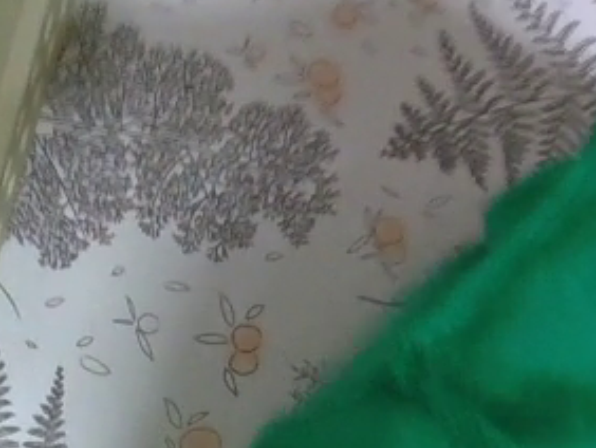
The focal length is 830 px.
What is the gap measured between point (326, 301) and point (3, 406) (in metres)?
0.11

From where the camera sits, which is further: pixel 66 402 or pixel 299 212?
pixel 299 212

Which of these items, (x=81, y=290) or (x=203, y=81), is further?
(x=203, y=81)

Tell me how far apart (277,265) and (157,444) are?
0.07 m

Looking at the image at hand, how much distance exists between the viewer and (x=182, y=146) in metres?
0.28

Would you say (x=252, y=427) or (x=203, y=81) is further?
(x=203, y=81)

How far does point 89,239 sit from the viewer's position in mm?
266

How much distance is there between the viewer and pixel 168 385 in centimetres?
26.0

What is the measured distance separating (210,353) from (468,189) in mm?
109

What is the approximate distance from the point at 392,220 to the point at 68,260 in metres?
0.11

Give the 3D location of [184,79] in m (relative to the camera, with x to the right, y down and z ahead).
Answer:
(-0.038, -0.049, 0.284)

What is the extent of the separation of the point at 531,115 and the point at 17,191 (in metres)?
0.18

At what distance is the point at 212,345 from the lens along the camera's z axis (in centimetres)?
26.5

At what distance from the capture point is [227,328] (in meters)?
0.27

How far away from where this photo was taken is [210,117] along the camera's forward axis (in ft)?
0.93

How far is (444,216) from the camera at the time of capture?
0.951 feet

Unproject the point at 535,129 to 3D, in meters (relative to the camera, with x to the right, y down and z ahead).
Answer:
(0.088, -0.035, 0.305)

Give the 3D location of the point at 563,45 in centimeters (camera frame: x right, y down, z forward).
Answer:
(10.1, -6.8, 31.6)

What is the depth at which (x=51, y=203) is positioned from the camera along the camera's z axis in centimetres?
26.6

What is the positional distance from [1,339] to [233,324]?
0.07 m

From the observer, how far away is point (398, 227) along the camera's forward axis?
0.29 m
